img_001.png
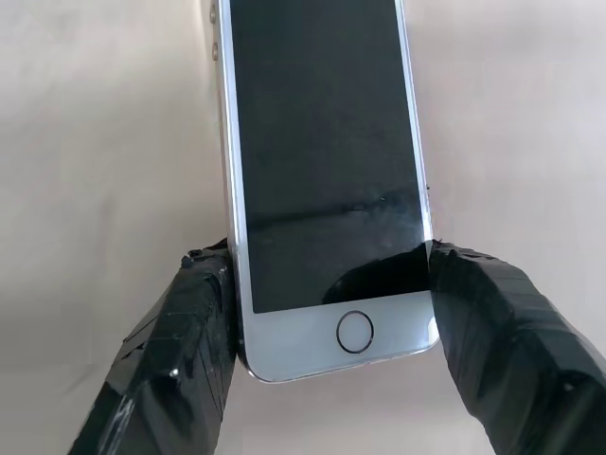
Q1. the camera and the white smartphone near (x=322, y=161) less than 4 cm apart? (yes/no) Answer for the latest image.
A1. no

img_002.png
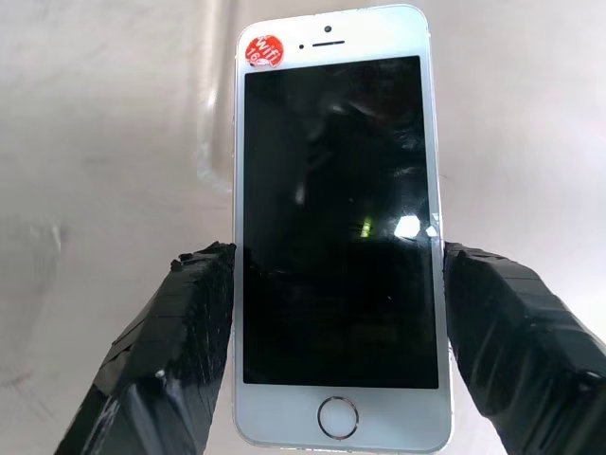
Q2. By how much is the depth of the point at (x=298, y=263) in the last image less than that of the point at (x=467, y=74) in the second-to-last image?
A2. 2.5 cm

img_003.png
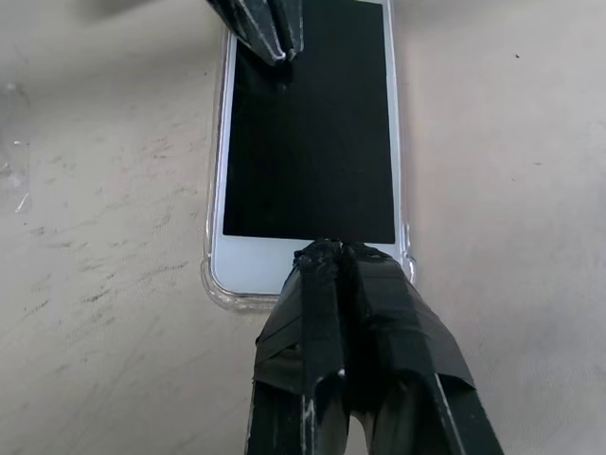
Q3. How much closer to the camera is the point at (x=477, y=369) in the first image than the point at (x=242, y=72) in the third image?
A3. 4.7 cm

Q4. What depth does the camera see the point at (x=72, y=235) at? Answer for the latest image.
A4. approximately 10.8 cm

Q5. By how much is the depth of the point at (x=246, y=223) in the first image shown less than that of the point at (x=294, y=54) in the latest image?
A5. 3.0 cm

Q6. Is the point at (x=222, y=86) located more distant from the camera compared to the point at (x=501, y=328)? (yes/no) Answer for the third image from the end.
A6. yes

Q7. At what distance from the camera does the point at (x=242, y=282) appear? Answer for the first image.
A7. approximately 8.7 cm

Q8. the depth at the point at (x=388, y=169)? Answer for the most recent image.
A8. approximately 11.4 cm

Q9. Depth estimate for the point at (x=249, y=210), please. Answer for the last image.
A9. approximately 11.0 cm

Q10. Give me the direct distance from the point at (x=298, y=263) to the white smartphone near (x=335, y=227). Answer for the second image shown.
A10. approximately 1.3 cm

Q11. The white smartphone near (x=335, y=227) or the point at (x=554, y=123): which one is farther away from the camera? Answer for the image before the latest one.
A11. the point at (x=554, y=123)

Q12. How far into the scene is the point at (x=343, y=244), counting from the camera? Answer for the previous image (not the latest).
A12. approximately 9.5 cm

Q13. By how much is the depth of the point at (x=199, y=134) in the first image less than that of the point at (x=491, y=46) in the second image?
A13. 2.1 cm

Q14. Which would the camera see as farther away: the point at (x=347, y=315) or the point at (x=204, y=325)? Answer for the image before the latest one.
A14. the point at (x=347, y=315)

